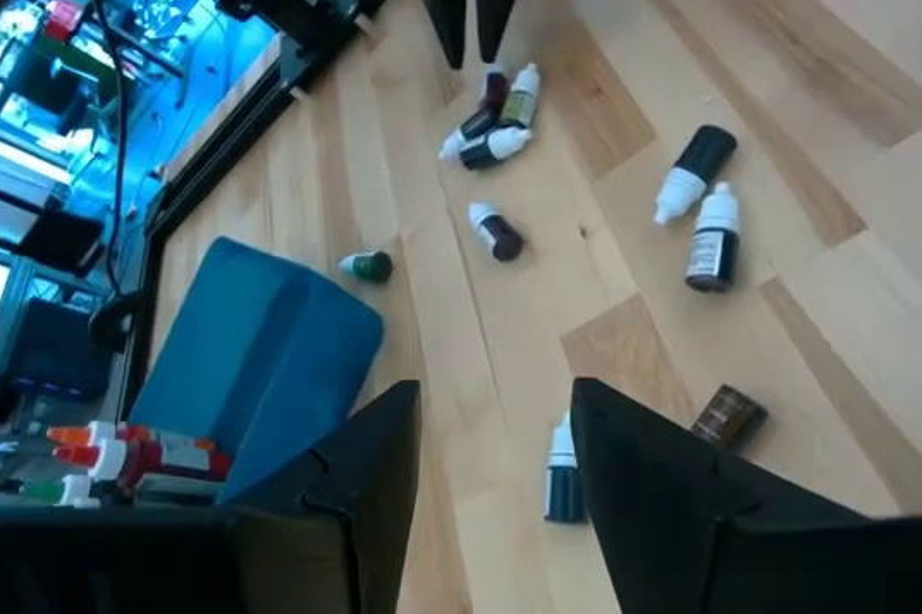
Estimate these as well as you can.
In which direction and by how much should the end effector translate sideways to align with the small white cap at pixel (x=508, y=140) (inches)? 1 to the right
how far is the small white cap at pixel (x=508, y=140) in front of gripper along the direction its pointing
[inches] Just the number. 10
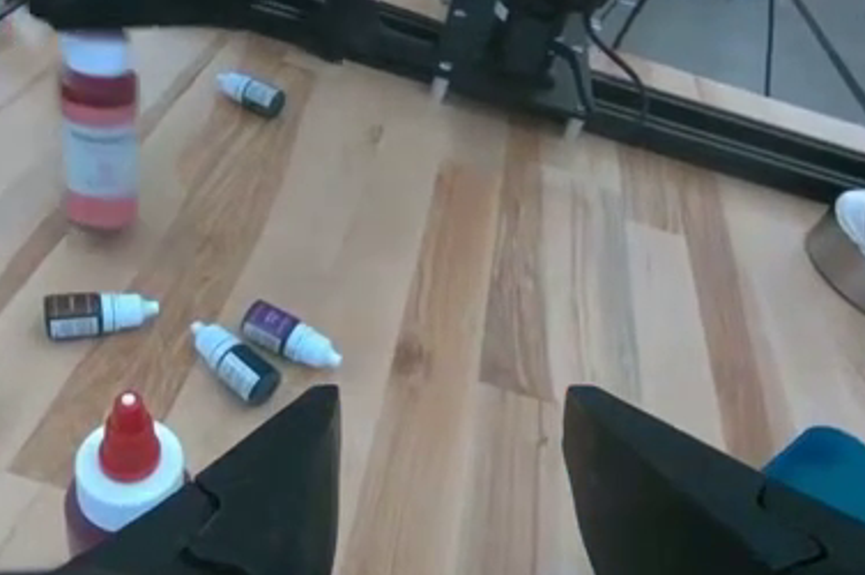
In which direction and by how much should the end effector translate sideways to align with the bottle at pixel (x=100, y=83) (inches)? 5 to the left
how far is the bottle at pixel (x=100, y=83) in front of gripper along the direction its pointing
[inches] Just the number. 9
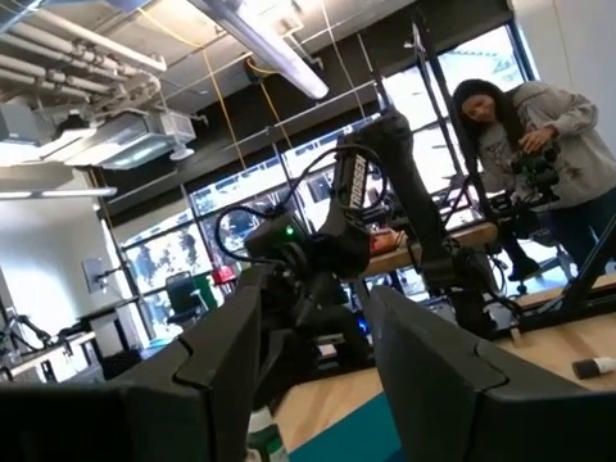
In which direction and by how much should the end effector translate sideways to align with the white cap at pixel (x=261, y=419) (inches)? 1 to the left
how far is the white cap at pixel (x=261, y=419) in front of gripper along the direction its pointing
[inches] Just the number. 8
